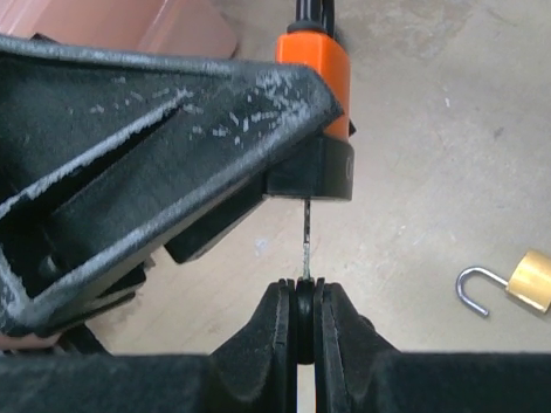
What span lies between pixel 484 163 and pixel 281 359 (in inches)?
14.28

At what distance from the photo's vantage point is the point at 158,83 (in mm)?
121

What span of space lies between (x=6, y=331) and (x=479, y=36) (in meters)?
0.437

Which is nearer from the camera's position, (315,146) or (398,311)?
(315,146)

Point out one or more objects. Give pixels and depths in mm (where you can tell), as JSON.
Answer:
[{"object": "padlock", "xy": [337, 68], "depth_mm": 129}, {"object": "key", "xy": [305, 312]}]

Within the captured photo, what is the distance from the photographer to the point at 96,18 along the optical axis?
0.437 meters

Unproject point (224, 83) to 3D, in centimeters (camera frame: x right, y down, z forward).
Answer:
(-1.2, -2.9, 11.8)

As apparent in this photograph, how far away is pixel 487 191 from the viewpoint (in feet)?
1.283

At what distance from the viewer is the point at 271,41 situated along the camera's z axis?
554mm

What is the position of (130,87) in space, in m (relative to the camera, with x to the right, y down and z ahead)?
(-0.034, -0.028, 0.122)

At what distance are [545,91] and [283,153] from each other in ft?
1.167

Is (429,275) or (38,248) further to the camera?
(429,275)

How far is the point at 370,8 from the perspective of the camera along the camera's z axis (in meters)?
0.501

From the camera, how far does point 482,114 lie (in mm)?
410

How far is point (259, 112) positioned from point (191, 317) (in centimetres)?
41.1

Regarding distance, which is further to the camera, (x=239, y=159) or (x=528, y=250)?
(x=528, y=250)

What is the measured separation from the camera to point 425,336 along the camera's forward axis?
0.384 metres

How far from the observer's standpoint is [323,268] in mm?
444
